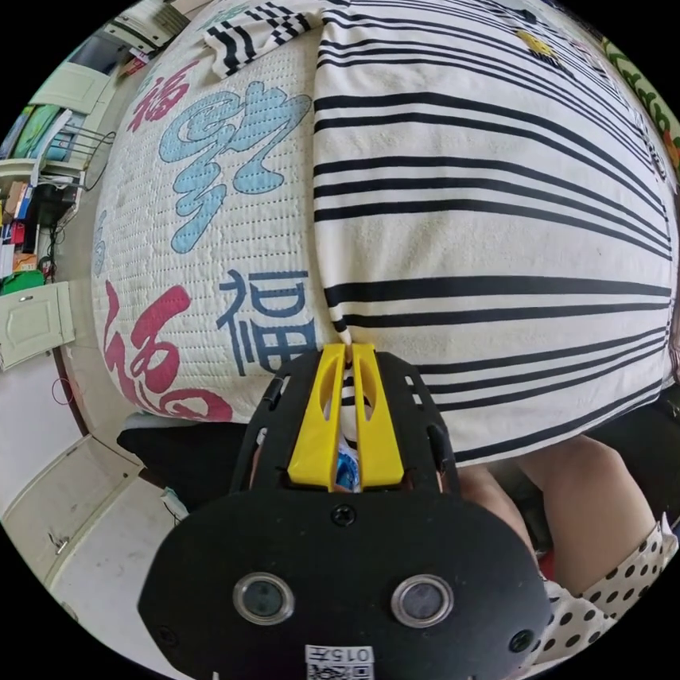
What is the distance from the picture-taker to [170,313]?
18.8cm

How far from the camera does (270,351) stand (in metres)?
0.20

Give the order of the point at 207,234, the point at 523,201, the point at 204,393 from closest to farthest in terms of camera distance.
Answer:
the point at 523,201
the point at 207,234
the point at 204,393

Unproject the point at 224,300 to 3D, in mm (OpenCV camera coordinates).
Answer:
(-106, -36, 189)

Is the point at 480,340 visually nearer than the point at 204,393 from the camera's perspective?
Yes

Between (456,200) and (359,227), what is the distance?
0.08 meters

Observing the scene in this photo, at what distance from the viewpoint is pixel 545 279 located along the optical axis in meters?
0.14

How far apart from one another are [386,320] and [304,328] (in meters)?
0.07

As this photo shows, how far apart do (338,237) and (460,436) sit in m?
0.22

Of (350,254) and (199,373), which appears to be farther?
(199,373)

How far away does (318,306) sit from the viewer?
0.616 ft

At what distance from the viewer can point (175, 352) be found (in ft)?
0.65

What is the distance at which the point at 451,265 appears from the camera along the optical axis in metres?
0.16

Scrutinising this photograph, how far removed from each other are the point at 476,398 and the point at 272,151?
0.992ft

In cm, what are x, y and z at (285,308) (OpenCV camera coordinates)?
(-4.8, -2.7, 19.1)

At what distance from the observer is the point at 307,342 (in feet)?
0.65

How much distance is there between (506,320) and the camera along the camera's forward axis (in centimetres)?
16.1

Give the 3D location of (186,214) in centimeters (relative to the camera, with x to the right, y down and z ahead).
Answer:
(-15.4, -12.4, 17.0)

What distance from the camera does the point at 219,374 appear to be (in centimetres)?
21.1

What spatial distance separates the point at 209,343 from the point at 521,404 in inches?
12.81

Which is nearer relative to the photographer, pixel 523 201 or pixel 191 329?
pixel 523 201

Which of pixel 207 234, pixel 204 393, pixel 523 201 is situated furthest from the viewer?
pixel 204 393

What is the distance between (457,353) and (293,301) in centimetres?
14.9
